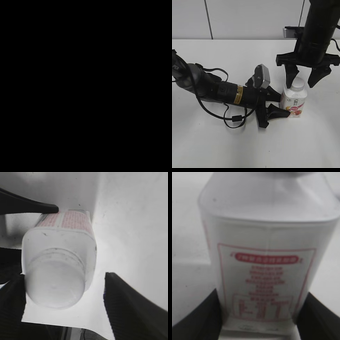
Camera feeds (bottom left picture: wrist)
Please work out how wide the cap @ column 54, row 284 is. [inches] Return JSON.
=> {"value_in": 1.4}
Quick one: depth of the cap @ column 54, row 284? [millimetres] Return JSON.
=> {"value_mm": 105}
